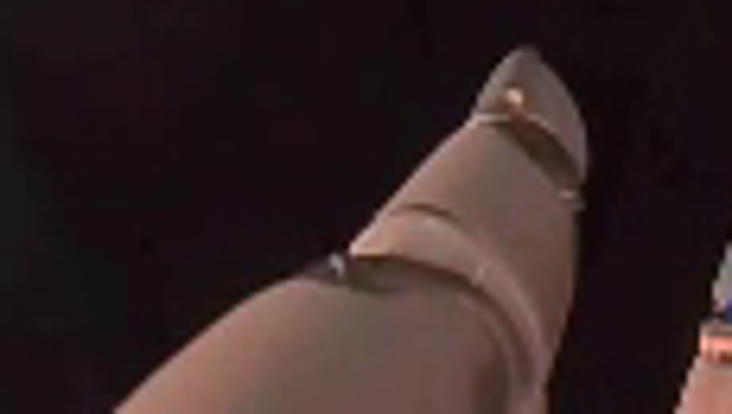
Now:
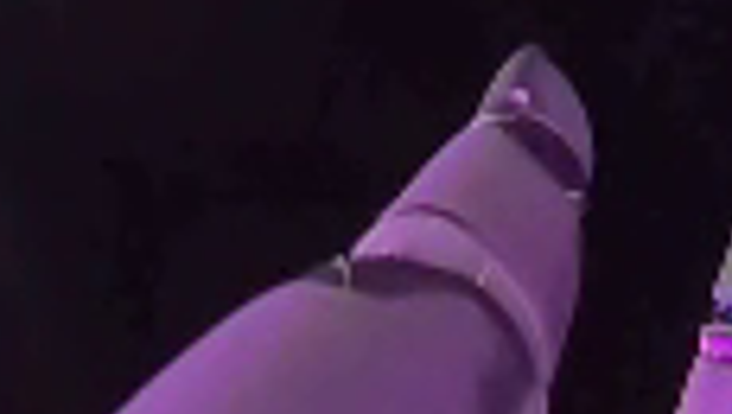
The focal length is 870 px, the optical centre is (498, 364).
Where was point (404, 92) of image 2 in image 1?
[428, 91]
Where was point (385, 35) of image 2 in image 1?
[410, 34]
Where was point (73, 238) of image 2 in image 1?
[95, 218]
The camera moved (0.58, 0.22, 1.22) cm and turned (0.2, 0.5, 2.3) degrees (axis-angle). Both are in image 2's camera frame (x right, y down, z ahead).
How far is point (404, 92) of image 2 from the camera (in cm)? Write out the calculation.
In image 1: (428, 91)
Lens distortion: too large to triangulate
Depth: about 66.5 cm
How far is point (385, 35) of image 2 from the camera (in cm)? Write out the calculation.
In image 1: (410, 34)
Lens distortion: too large to triangulate
Depth: about 68.2 cm
